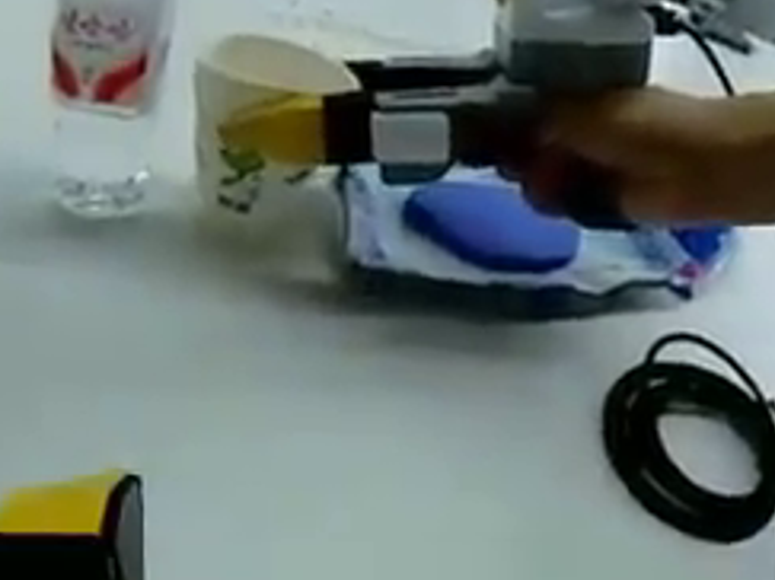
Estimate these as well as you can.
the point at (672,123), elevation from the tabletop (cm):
13
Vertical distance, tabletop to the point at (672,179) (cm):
11
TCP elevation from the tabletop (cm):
11
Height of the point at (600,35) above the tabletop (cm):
15
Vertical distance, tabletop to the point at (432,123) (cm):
10
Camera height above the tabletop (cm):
22
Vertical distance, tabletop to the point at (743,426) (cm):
0
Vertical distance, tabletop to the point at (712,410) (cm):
0
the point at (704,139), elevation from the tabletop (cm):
13
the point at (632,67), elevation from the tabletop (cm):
14
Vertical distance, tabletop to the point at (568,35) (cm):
15
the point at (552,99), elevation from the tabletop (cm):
12
